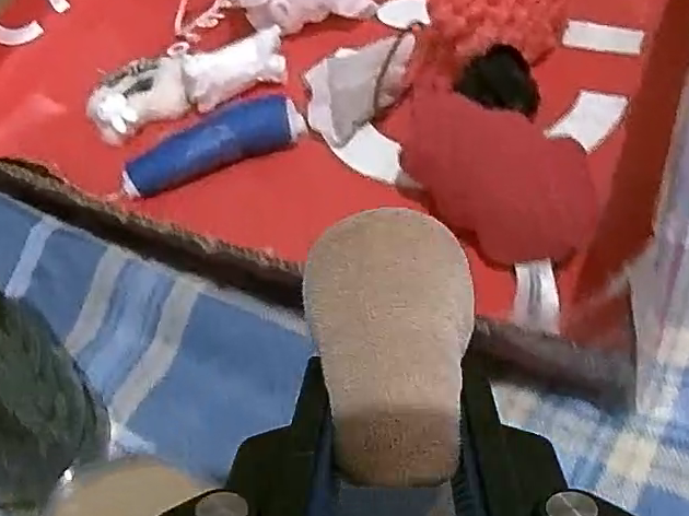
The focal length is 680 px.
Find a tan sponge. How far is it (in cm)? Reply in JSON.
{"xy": [388, 339], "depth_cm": 10.1}
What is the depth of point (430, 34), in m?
0.286
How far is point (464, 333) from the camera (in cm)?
10.9
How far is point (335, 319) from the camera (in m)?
0.108
